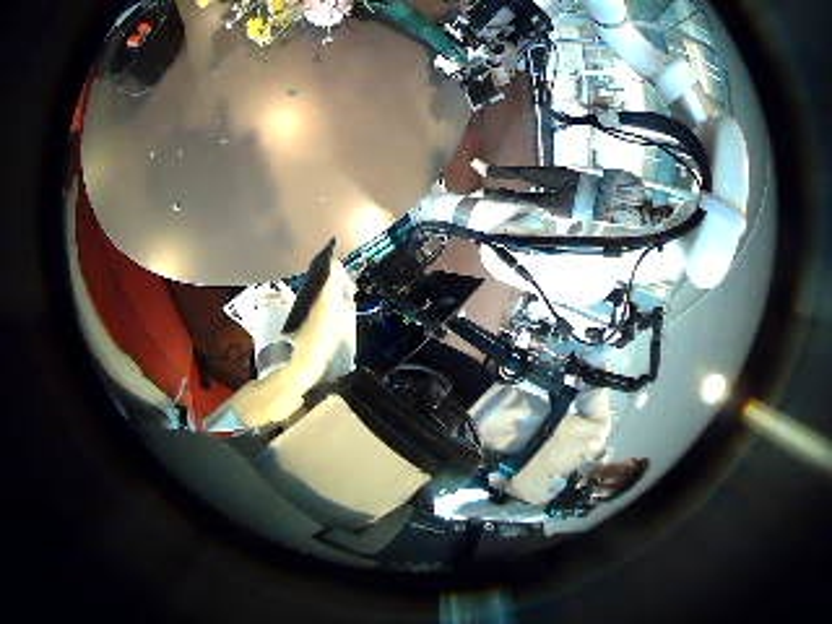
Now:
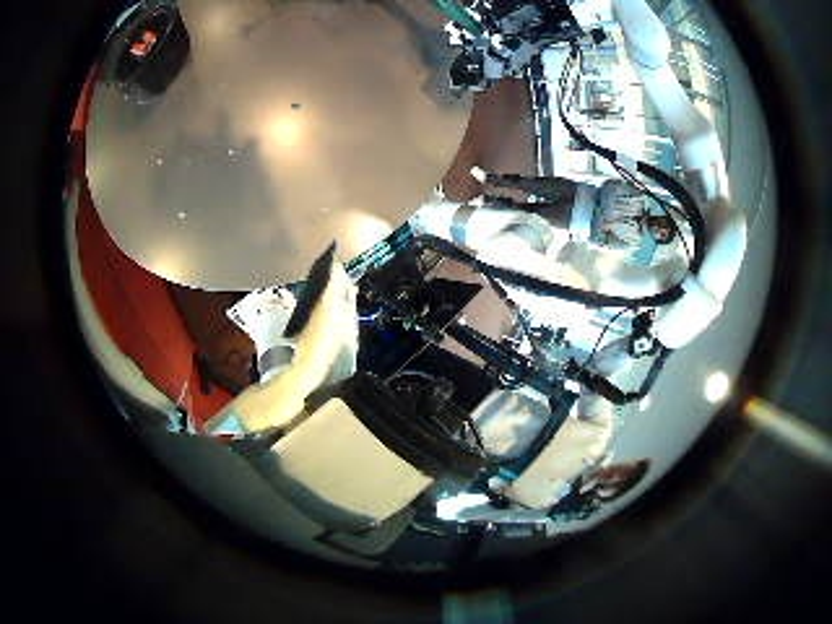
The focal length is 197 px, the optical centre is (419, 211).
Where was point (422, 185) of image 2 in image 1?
[423, 178]
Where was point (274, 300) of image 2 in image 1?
[272, 295]
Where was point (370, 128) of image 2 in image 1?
[370, 118]
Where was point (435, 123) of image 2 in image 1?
[433, 113]
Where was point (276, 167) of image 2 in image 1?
[275, 160]
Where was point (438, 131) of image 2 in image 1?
[436, 121]
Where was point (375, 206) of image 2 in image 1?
[375, 198]
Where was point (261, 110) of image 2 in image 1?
[258, 100]
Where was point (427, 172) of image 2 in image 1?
[427, 165]
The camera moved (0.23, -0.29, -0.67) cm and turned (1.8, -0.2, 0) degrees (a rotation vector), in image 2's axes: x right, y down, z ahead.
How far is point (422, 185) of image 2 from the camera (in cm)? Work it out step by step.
Match in image 1: (423, 178)
Lens distortion: small
With the camera's turn undone = (423, 178) rotated by (-1.8, 0.2, 0) degrees = (424, 184)
Disparity in x = 424 - 422 = 2 px, too small to triangulate
Estimated depth ≈ 41.1 cm
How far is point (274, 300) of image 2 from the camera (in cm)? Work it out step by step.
Match in image 1: (272, 295)
Lens distortion: too large to triangulate
Estimated depth ≈ 30.0 cm
